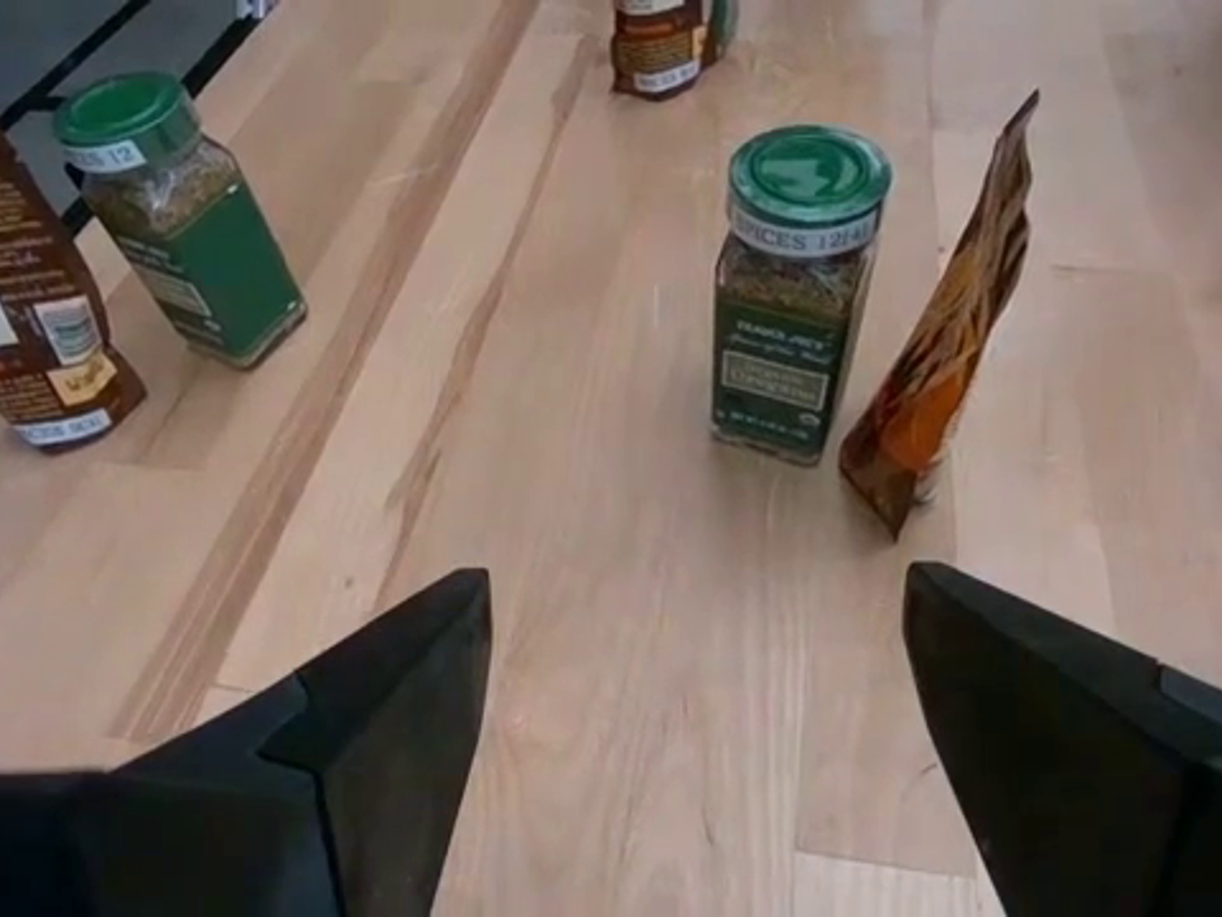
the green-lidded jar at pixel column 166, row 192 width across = 5.1 cm
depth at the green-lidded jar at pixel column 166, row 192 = 28.4 cm
